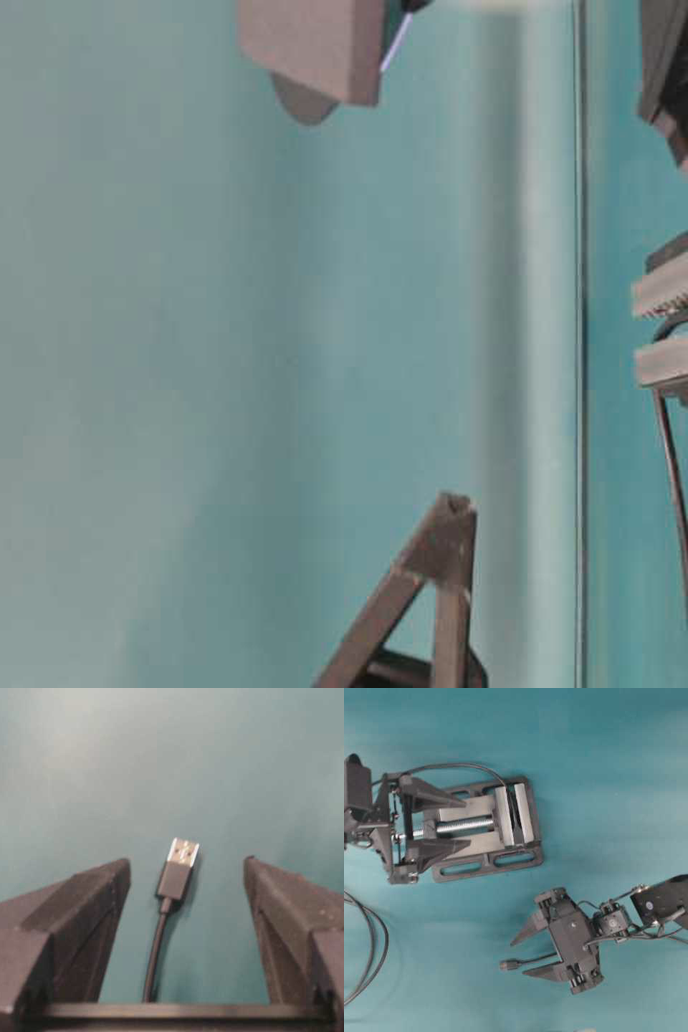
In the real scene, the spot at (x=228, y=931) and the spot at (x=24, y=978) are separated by 14.2 centimetres, point to point.
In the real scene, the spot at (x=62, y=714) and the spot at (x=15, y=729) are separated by 2.5 centimetres, point to point.
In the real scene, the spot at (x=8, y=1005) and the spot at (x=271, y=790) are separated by 19.0 centimetres, point to point.
